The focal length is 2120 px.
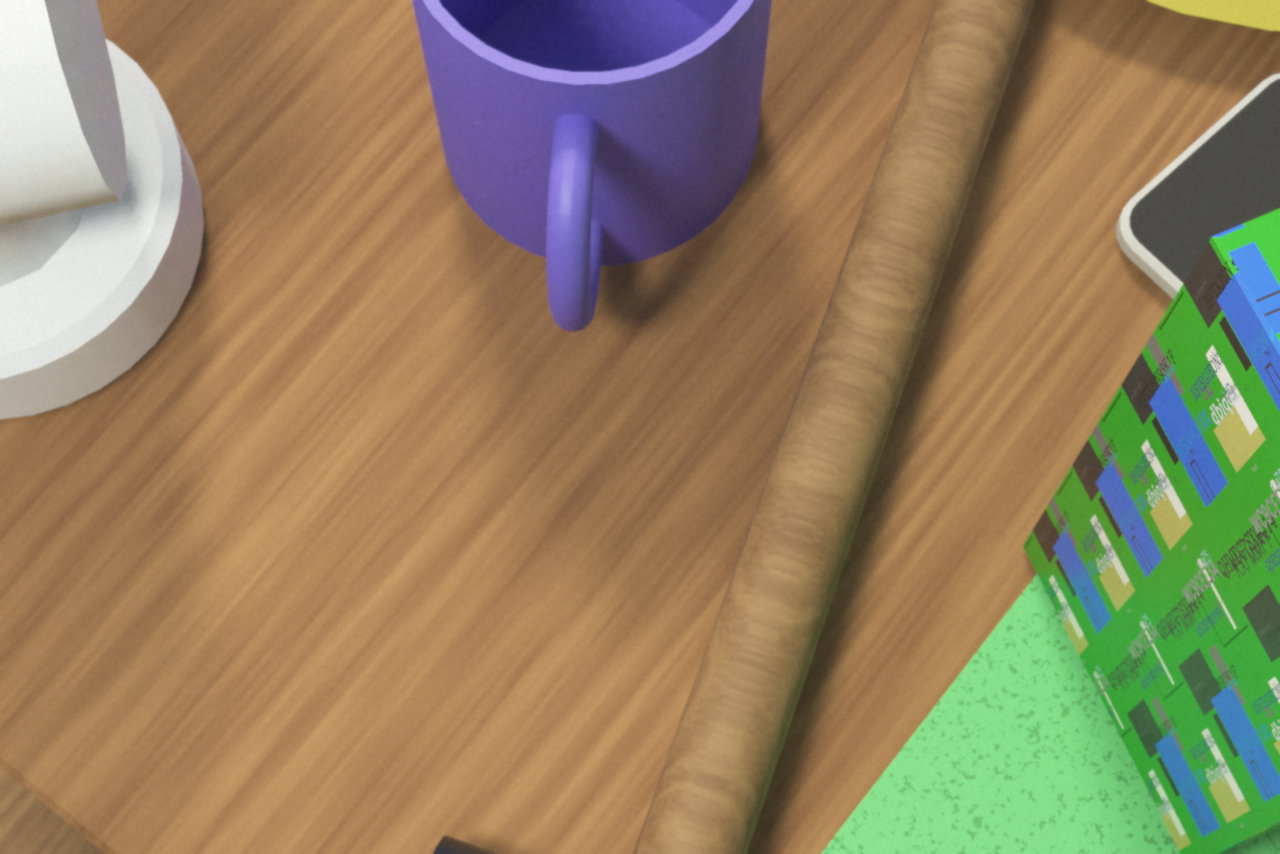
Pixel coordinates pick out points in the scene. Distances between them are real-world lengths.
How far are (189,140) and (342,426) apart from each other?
0.306 feet

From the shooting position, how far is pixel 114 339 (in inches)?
20.79

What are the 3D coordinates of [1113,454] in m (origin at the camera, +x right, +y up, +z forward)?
(0.098, -0.006, 0.440)

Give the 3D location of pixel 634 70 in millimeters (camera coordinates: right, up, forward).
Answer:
(-1, 78, 465)

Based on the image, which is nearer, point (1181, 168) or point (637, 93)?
point (637, 93)

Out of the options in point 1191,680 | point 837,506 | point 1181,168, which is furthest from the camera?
point 1181,168

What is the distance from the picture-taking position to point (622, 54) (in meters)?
0.57

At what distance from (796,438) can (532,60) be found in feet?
0.44

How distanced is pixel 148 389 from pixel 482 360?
8.7 centimetres

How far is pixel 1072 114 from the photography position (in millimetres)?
572

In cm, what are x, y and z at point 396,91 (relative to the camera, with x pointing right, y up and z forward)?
(-6.6, 9.1, 57.6)

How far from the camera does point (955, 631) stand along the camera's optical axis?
0.53m

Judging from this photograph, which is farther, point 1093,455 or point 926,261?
point 926,261

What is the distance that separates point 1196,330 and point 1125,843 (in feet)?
0.59

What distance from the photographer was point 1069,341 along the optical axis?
1.808 feet

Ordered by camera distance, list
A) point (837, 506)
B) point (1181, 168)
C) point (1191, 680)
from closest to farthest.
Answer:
point (1191, 680), point (837, 506), point (1181, 168)

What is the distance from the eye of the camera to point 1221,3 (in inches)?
22.28

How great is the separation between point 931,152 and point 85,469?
231 millimetres

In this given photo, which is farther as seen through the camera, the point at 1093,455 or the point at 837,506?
the point at 837,506

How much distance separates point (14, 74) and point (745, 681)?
21.1 centimetres

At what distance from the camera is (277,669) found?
524mm

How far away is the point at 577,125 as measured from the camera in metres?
0.47

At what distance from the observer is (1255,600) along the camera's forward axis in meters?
0.40
